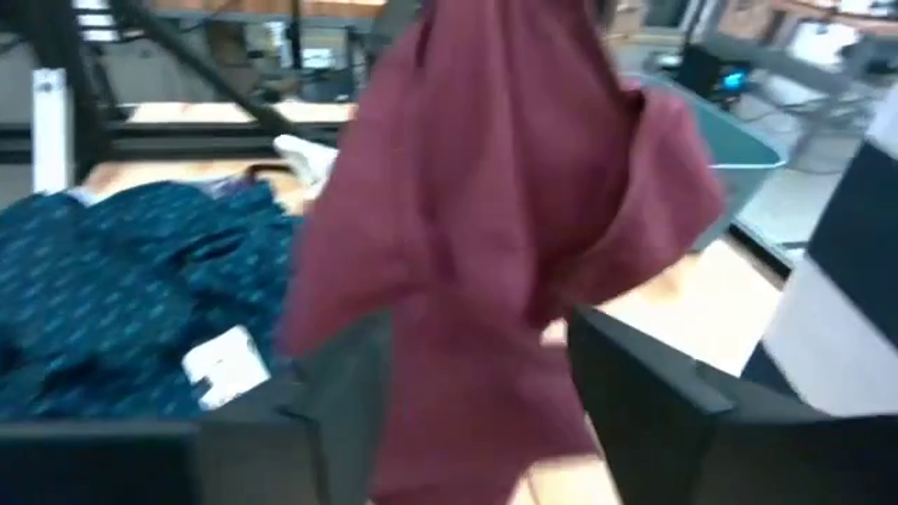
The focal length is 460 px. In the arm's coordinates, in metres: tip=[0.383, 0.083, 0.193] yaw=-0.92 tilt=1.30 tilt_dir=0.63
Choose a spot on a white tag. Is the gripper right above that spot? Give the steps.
White tag: at (222, 362)
Going straight down, the gripper lands at: (478, 417)
Offset right in the picture: about -0.139 m
Offset up in the picture: about 0.105 m
Picture right, in the arm's axes = (cos(yaw), sin(yaw)) = (cos(-0.92), sin(-0.92)) = (0.606, -0.796)
Picture up, in the arm's axes = (-sin(yaw), cos(yaw)) = (0.796, 0.606)
Move = offset right * picture right + offset up * picture up = -0.139 * (0.606, -0.796) + 0.105 * (0.796, 0.606) = (-0.001, 0.174) m
New position = tip + move = (0.383, 0.083) + (-0.001, 0.174) = (0.382, 0.257) m
Distance to move = sqrt((-0.001)^2 + 0.174^2) = 0.174 m
Lined up (within 0.02 m)? 0.174 >= 0.02, so no
